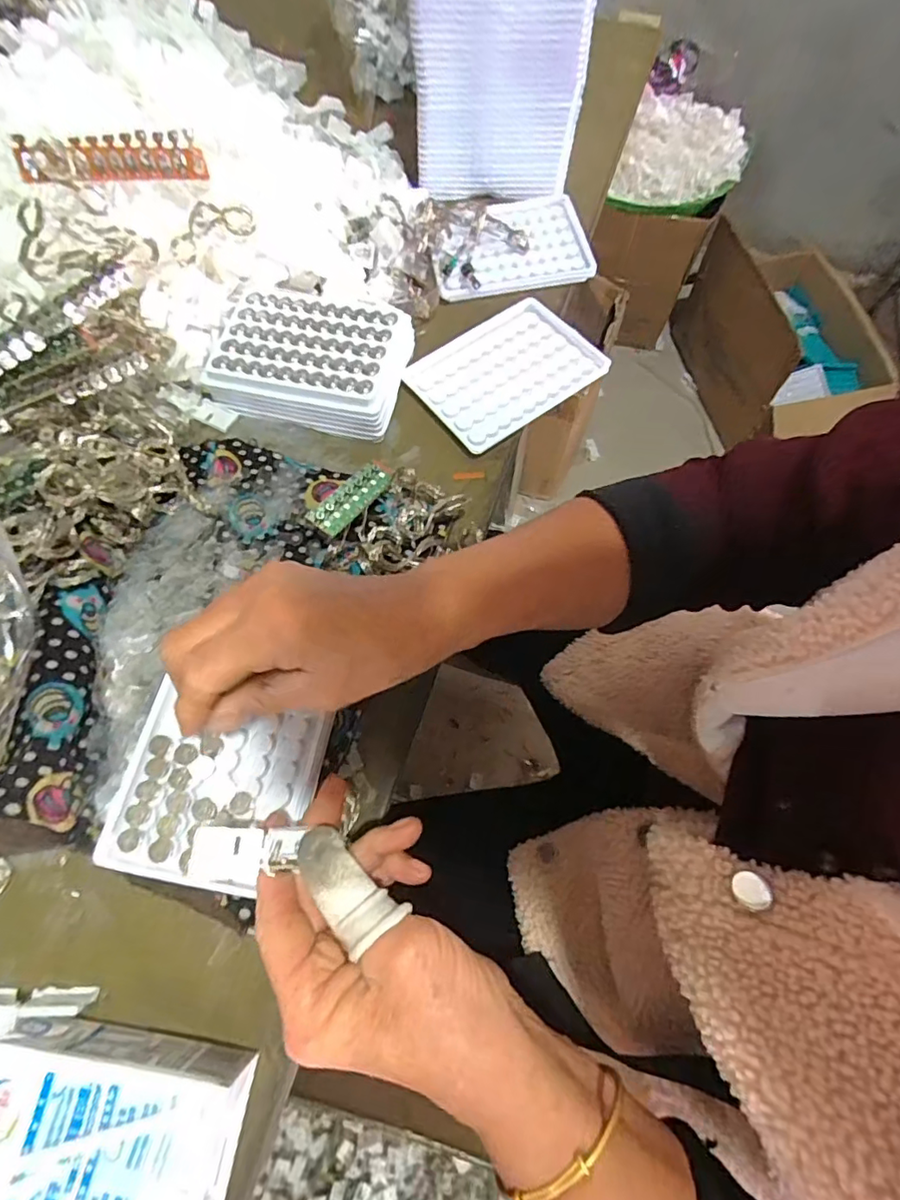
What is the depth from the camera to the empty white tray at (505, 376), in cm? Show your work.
Edges: (434, 416), (573, 328)
Real span parallel to the image plane ~ 12.5 cm
Span in the image = sqrt((573 - 434)**2 + (416 - 328)**2) = 165 px
Focal length ~ 550 px
Distance from the camera = focal length * real span / span in the image = 550 * 12.5 / 165 = 41.7 cm
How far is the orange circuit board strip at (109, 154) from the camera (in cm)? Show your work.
Edges: (14, 160), (203, 153)
Real span parallel to the image plane ~ 12.5 cm
Span in the image = sqrt((203 - 14)**2 + (160 - 153)**2) = 189 px
Distance from the camera = focal length * real span / span in the image = 550 * 12.5 / 189 = 36.4 cm
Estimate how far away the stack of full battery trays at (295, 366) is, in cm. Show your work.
Edges: (216, 339), (401, 382)
Real span parallel to the image plane ~ 14.0 cm
Span in the image = sqrt((401 - 216)**2 + (382 - 339)**2) = 190 px
Distance from the camera = focal length * real span / span in the image = 550 * 14.0 / 190 = 40.5 cm
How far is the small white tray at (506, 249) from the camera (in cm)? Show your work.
Edges: (434, 259), (586, 236)
Real span parallel to the image plane ~ 13.0 cm
Span in the image = sqrt((586 - 434)**2 + (259 - 236)**2) = 154 px
Distance from the camera = focal length * real span / span in the image = 550 * 13.0 / 154 = 46.4 cm
